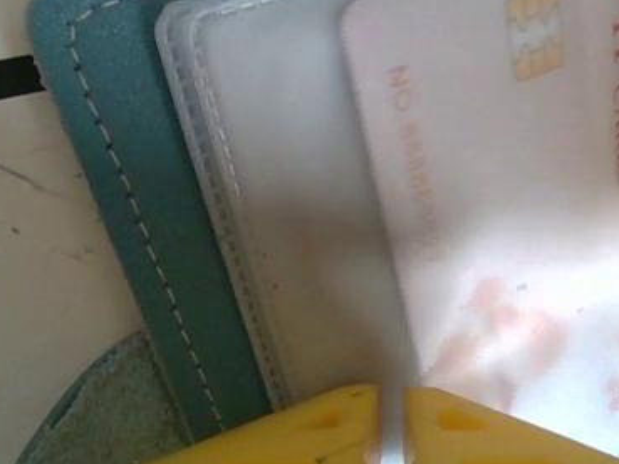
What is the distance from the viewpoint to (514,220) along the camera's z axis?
0.091 metres

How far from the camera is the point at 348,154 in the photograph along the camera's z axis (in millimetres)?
79

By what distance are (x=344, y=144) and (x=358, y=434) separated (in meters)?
0.033

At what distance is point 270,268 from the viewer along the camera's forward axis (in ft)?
0.266

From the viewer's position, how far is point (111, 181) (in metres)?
0.074

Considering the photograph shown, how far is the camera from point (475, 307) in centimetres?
9.3

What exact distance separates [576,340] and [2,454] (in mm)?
81

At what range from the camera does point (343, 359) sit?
9.0 cm

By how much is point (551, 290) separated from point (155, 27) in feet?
0.219

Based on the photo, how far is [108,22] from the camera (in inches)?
2.67

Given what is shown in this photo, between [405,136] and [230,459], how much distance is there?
0.042 m

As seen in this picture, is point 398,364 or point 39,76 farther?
point 398,364

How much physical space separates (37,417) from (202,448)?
2.3cm

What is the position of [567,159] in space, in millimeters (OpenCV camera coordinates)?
(37, -10, 91)

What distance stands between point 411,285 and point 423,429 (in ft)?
0.064

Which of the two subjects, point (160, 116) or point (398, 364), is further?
point (398, 364)

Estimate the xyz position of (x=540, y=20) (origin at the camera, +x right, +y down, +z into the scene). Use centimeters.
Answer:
(3.0, -2.7, 8.2)

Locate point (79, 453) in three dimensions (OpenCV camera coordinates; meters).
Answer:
(-0.025, 0.025, 0.079)

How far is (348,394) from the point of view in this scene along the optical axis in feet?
0.286

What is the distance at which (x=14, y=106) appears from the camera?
72 mm
